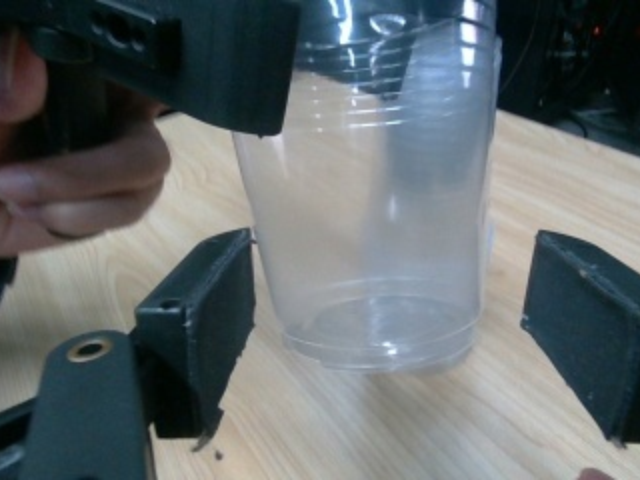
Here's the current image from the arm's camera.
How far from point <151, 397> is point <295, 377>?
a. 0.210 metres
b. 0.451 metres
a.

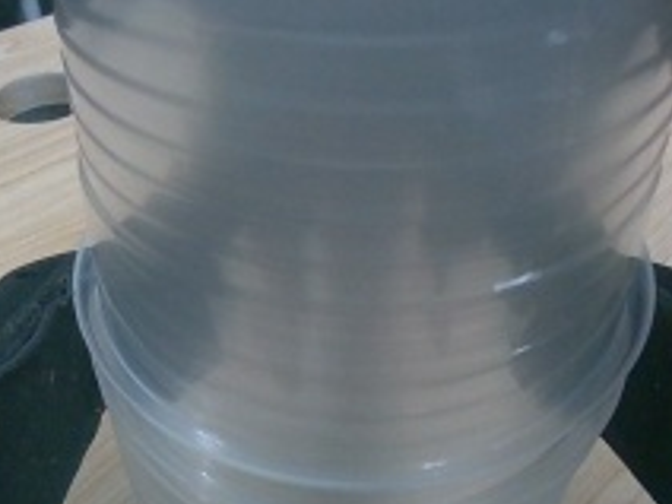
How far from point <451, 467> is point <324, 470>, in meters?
0.015 metres

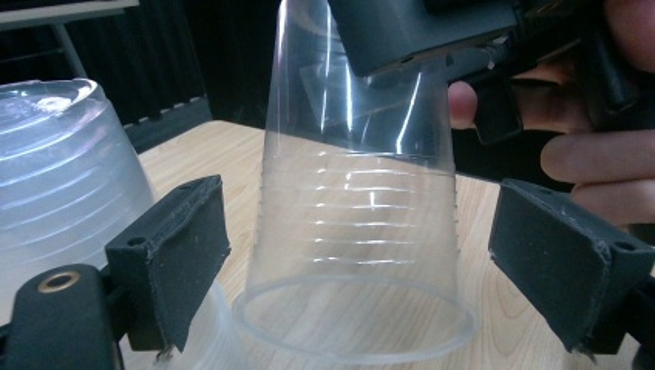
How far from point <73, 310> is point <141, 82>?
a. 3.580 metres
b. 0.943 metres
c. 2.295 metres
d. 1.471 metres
c.

